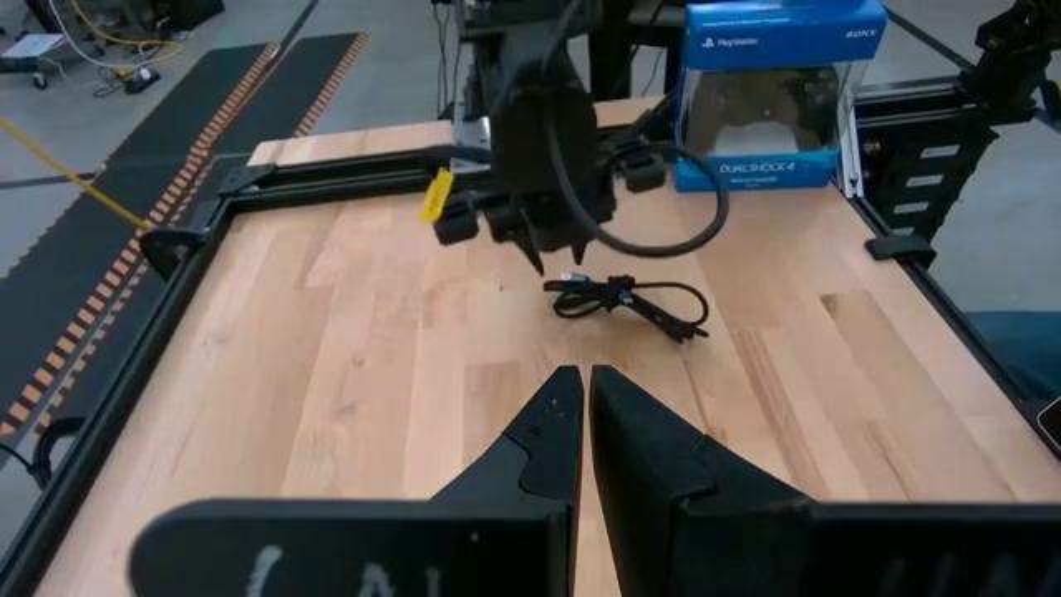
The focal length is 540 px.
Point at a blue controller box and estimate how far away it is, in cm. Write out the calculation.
Position in the image: (775, 55)
Edges: (680, 94), (854, 94)
Span in the image = 854 - 680 = 174 px
Actual span ≈ 17.5 cm
Depth = focal length * actual span / span in the image = 540 * 17.5 / 174 = 54.3 cm
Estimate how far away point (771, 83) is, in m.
0.536
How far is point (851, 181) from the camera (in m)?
0.594
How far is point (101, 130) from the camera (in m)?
2.835
